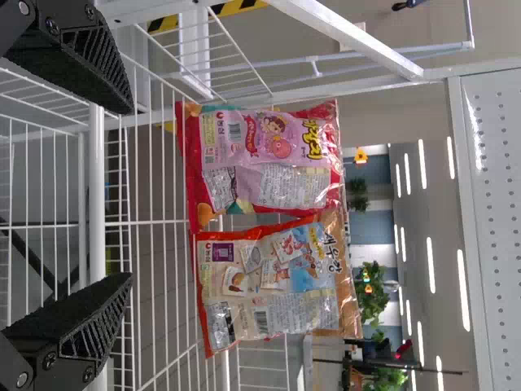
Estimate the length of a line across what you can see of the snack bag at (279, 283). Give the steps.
Physical size: about 20.1 cm
Endpoints: (197, 297), (351, 272)
Apparent size = sqrt((351 - 197)^2 + (297 - 272)^2) = 156 px
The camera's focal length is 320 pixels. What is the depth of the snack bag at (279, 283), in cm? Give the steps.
Distance from the camera = focal length * physical size / apparent size = 320 * 20.1 / 156 = 41.2 cm
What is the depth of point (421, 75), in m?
0.419
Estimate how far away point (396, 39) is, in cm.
137.7
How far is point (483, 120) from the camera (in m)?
0.406
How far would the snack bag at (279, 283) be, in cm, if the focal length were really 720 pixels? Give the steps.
Distance from the camera = focal length * physical size / apparent size = 720 * 20.1 / 156 = 92.8 cm
